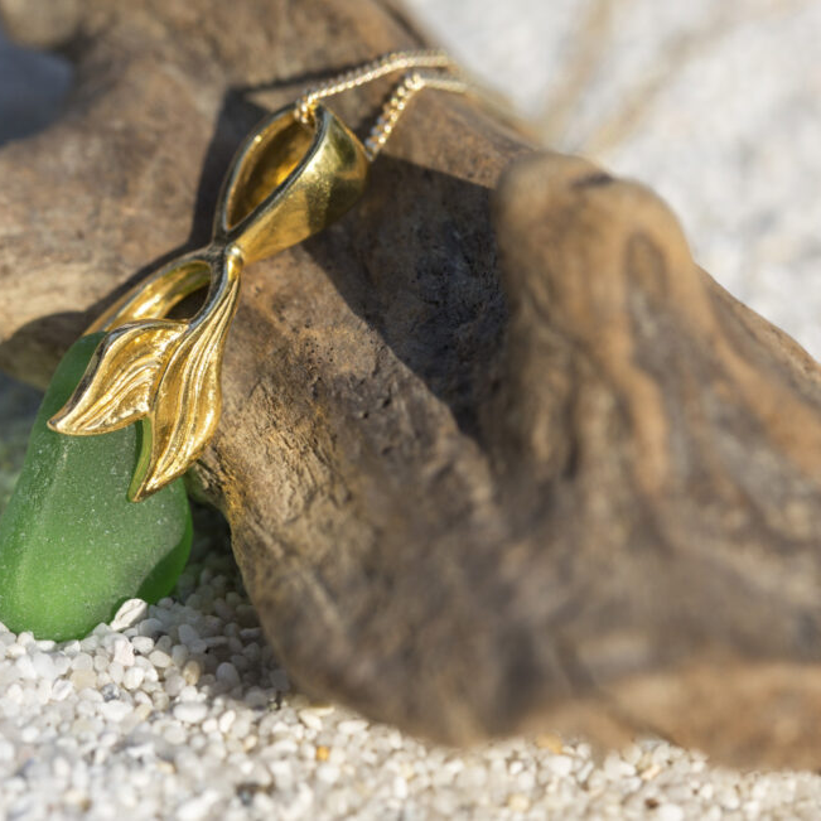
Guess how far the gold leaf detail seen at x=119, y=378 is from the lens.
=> That's 9.2 cm.
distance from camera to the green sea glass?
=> Somewhere near 9.5 cm.
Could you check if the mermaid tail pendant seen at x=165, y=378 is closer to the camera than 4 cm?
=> No
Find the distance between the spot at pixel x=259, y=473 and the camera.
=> Close to 9.3 cm.
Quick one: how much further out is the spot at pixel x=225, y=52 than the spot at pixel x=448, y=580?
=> Roughly 3.1 cm farther from the camera.
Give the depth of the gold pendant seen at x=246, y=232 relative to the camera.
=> 9.7 cm.
